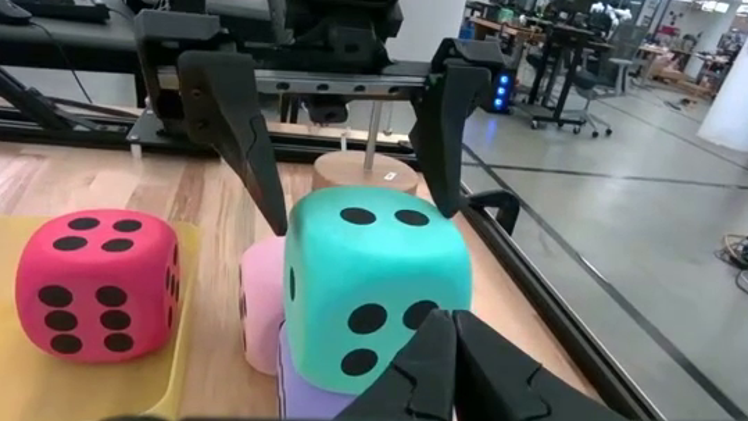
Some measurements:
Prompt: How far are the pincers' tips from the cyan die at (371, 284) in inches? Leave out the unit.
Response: 3.2

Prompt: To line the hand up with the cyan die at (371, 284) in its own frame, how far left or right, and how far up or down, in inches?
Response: left: 1.0, down: 0.9

